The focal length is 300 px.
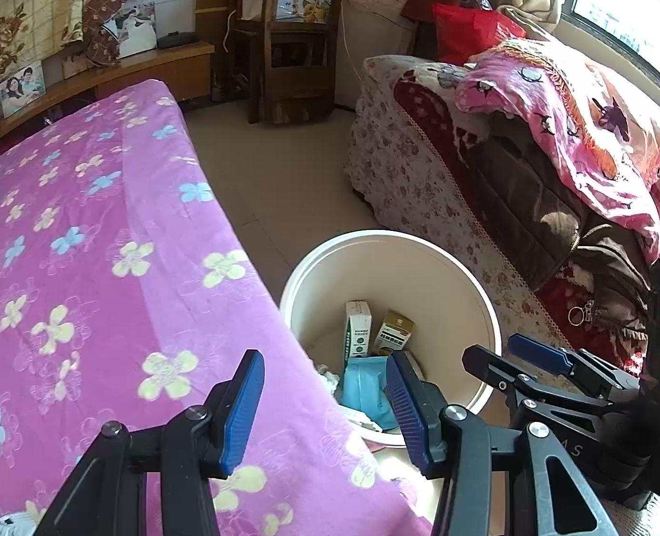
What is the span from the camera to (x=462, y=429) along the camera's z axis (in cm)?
6.7

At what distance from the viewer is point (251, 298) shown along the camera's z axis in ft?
0.66

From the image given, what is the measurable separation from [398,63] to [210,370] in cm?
74.8

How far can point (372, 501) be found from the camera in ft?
0.42

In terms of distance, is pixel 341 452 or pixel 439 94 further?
pixel 439 94

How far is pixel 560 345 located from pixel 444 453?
53.5 centimetres

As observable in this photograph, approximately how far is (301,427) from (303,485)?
0.04 metres

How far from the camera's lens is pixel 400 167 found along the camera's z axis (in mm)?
716

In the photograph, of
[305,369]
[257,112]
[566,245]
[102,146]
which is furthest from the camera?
[257,112]

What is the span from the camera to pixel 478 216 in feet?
1.69

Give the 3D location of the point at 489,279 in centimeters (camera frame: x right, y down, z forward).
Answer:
(33.9, 2.0, 56.3)

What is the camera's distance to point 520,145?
15.77 inches

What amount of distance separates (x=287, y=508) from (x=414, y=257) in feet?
1.12

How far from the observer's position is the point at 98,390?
0.446 feet

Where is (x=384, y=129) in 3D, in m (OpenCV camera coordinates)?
(0.145, -0.369, 0.710)

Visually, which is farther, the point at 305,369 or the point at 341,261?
the point at 341,261

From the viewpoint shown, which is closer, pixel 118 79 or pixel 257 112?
pixel 118 79

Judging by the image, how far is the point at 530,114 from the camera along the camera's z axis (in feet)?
1.17

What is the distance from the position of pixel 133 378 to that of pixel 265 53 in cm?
125.1

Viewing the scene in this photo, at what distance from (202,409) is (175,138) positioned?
366mm

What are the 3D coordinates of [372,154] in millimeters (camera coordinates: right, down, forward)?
(123, -329, 806)

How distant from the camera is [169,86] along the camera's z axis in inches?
38.66

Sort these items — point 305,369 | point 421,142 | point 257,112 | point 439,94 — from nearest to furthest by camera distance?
1. point 305,369
2. point 439,94
3. point 421,142
4. point 257,112
